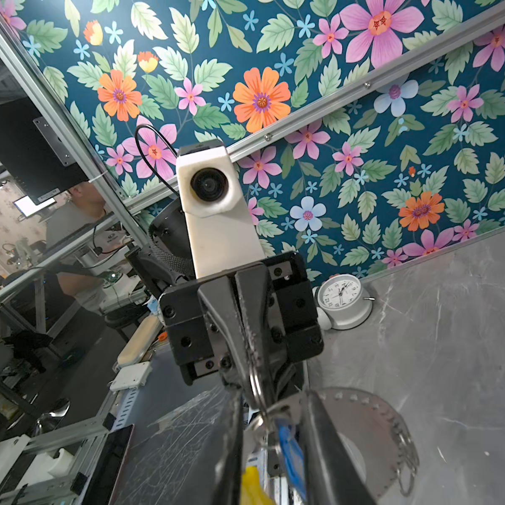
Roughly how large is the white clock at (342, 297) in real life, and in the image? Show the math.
True size ≈ 11.5 cm
Opposite edges: (329, 279), (360, 323)
Size in pixels = √((360 - 329)² + (323 - 279)²) = 54 px
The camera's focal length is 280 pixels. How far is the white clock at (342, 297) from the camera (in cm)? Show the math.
Depth = focal length · true size / size in pixels = 280 · 11.5 / 54 = 59.6 cm
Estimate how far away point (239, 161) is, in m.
0.643
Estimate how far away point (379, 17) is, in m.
0.520
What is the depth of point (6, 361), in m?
2.115
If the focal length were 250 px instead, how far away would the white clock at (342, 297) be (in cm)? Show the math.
Depth = focal length · true size / size in pixels = 250 · 11.5 / 54 = 53.2 cm
